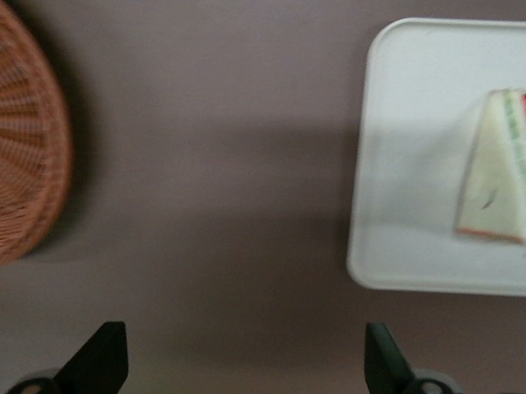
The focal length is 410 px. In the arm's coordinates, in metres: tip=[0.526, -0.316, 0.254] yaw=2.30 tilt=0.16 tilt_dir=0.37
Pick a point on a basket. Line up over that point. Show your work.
Basket: pixel (5, 127)
Going straight down, the gripper lands at: (279, 171)
Error right in the image ≈ -0.262 m
Error up in the image ≈ 0.048 m
Image right, in the arm's axes = (cos(yaw), sin(yaw)) = (cos(2.30), sin(2.30)) = (-0.666, 0.746)
Image up, in the arm's axes = (-sin(yaw), cos(yaw)) = (-0.746, -0.666)
Move = error right · image right + error up · image up = -0.262 · (-0.666, 0.746) + 0.048 · (-0.746, -0.666) = (0.139, -0.227) m
New position = tip + move = (0.526, -0.316) + (0.139, -0.227) = (0.665, -0.543) m
Length of the move = √(0.139² + (-0.227)²) = 0.266 m
Lined up before moving (within 0.02 m)? 0.266 ≥ 0.02, so no
